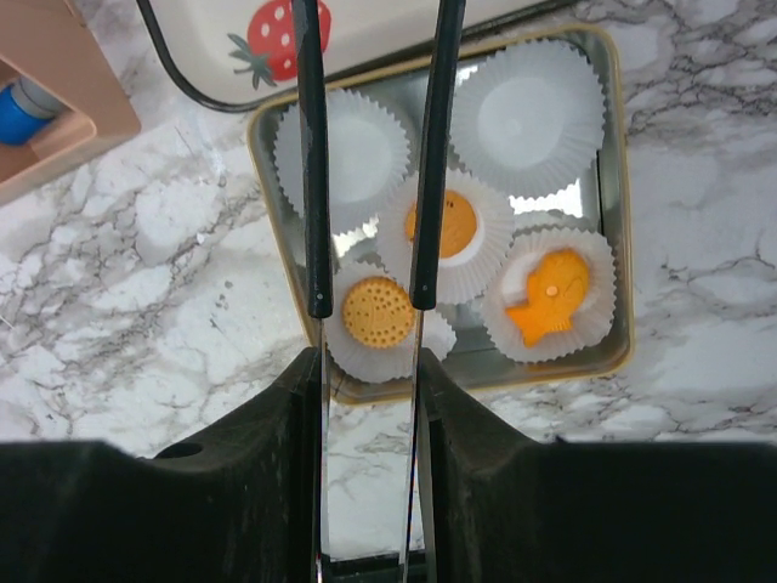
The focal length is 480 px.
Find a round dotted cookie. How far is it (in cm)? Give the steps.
Position in the image: (378, 312)
Edges: (360, 280), (394, 346)
Span in pixels = √((394 − 360)² + (346 − 280)²) = 74 px
Real span ≈ 5.0 cm
Distance from the camera = focal length × real span ÷ span in pixels = 480 × 5.0 ÷ 74 = 32.4 cm
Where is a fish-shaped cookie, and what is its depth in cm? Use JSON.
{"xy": [548, 295], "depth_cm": 28.9}
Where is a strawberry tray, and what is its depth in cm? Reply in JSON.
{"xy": [363, 35], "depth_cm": 26.6}
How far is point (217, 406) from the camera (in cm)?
38.3
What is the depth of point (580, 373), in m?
0.28
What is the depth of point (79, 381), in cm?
39.2
